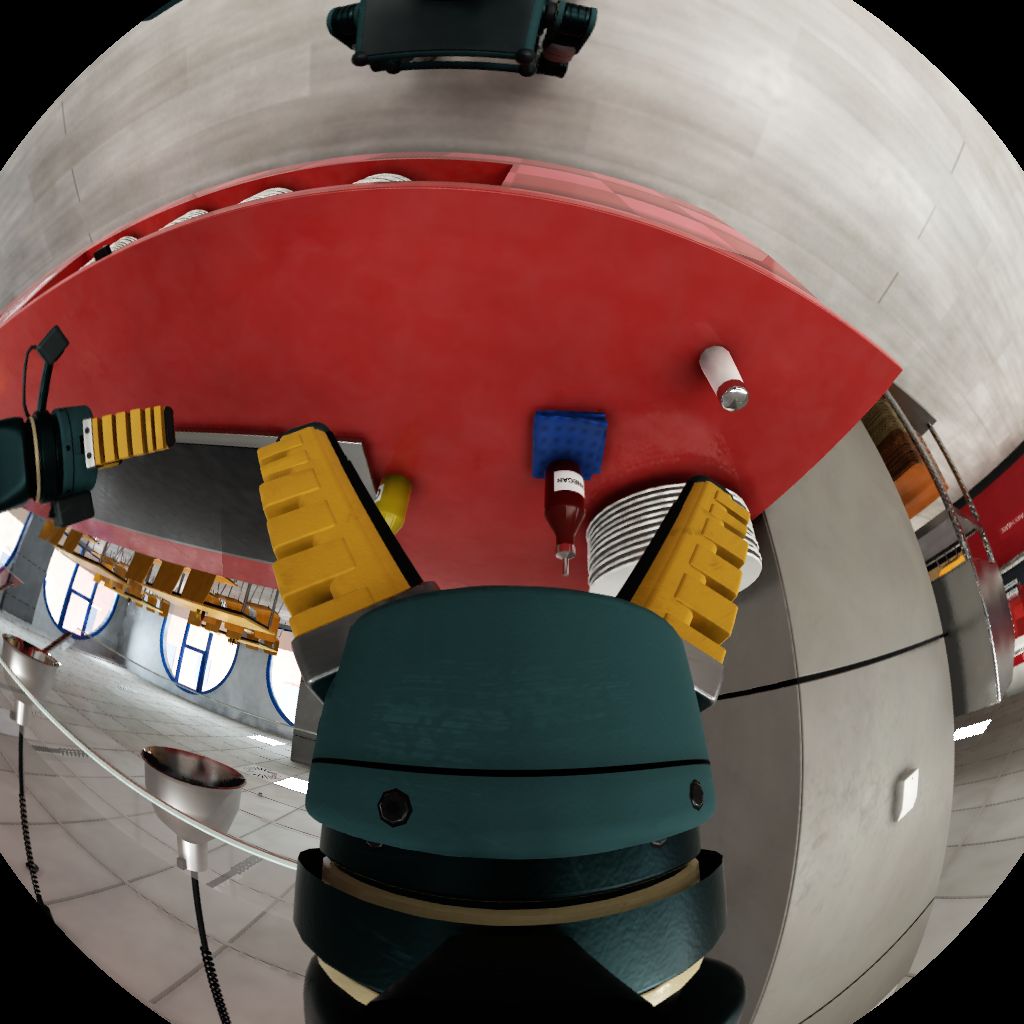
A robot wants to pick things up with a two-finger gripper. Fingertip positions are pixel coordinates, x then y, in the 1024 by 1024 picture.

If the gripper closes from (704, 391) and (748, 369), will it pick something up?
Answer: Yes

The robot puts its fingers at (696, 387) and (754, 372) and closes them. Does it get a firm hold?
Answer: Yes

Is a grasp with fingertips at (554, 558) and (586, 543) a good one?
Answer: Yes

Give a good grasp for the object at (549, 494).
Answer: [[550, 542], [580, 555]]

